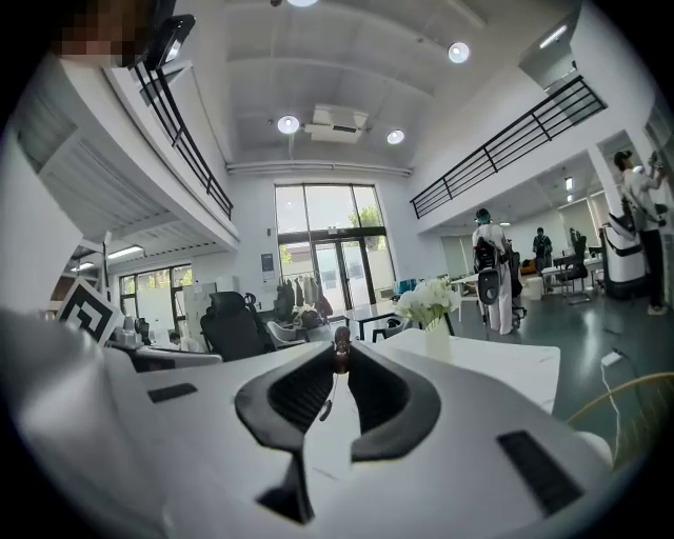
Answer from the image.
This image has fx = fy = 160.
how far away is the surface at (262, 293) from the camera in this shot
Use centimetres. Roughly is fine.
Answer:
373
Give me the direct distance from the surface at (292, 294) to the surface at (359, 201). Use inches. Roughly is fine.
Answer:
147
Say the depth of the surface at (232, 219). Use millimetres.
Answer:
3781
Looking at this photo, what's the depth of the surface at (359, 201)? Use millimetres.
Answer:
5243
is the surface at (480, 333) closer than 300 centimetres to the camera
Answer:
yes
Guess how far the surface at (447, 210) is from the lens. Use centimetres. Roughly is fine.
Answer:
399
